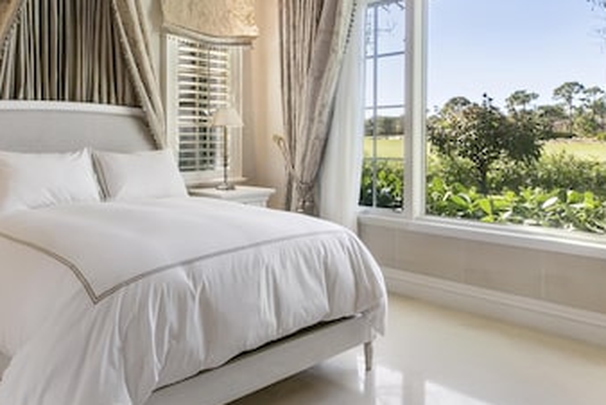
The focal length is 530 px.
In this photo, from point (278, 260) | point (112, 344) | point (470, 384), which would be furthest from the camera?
point (470, 384)

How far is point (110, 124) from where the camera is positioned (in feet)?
11.9

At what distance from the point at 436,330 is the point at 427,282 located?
25.0 inches

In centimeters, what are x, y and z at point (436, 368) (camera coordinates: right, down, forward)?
(66, 83, 284)

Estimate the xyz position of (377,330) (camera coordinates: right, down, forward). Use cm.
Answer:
(35, 62, 270)

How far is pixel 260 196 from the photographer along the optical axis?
4.29m

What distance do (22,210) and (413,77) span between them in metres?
2.81

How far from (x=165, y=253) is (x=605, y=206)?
265 centimetres

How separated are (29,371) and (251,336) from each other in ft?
2.56

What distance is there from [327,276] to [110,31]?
8.13 ft

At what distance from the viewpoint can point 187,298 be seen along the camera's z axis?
185 cm

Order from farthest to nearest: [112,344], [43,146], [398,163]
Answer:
1. [398,163]
2. [43,146]
3. [112,344]

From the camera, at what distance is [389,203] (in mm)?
4265

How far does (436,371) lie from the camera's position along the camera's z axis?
110 inches

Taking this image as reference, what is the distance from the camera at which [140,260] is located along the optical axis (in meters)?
1.82

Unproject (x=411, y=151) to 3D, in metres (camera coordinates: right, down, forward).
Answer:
(0.80, -0.40, 4.01)

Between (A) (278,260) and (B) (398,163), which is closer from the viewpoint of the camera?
(A) (278,260)

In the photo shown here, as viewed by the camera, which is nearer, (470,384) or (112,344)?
(112,344)

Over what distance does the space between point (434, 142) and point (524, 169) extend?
65cm

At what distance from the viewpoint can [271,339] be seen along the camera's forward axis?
7.12 ft

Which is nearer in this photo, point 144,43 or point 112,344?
point 112,344

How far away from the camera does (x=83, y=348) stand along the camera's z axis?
1619 millimetres

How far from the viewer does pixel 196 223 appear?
7.58 ft
